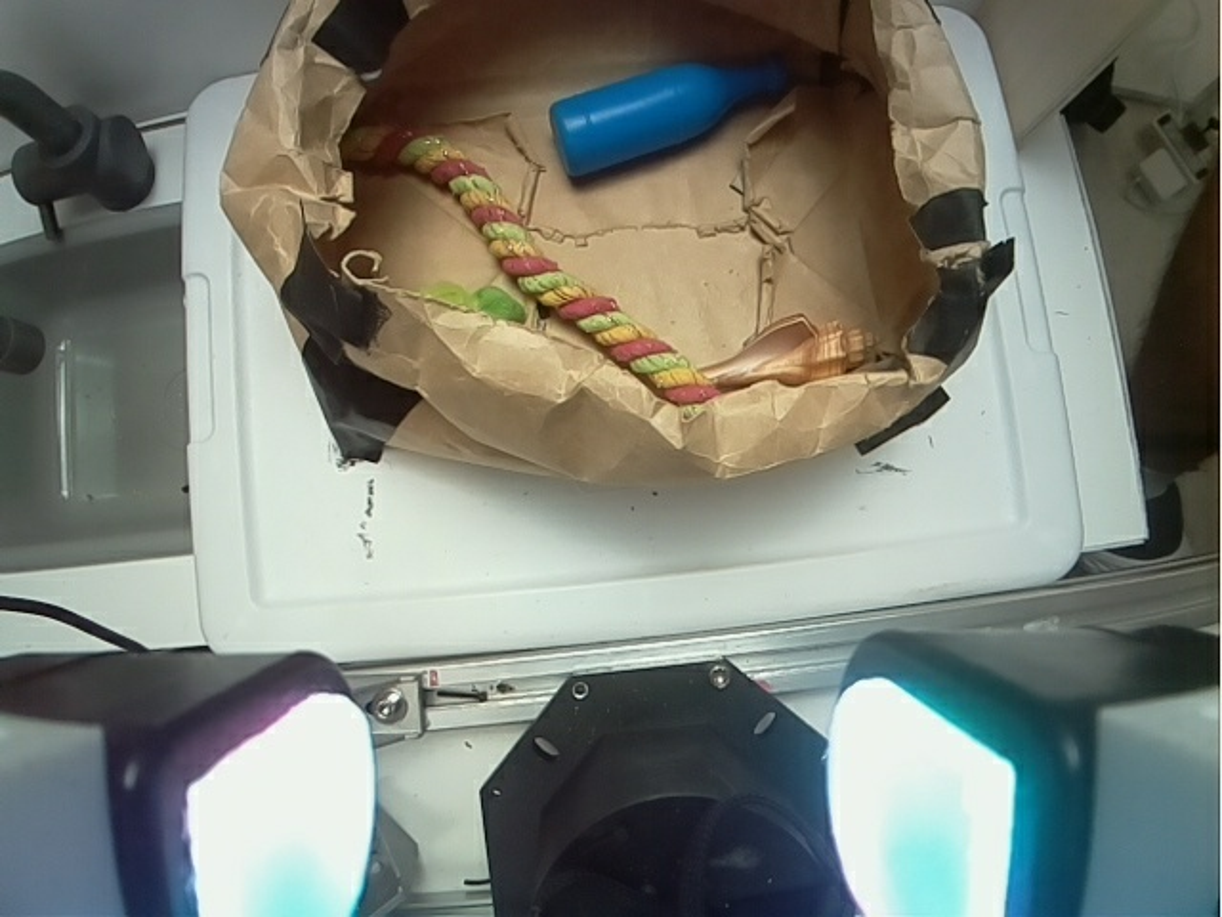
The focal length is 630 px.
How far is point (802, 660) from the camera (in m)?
0.28
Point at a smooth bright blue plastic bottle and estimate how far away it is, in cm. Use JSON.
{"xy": [638, 115], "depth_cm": 27.9}
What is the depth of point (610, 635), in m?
0.28
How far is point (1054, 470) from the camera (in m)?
0.28
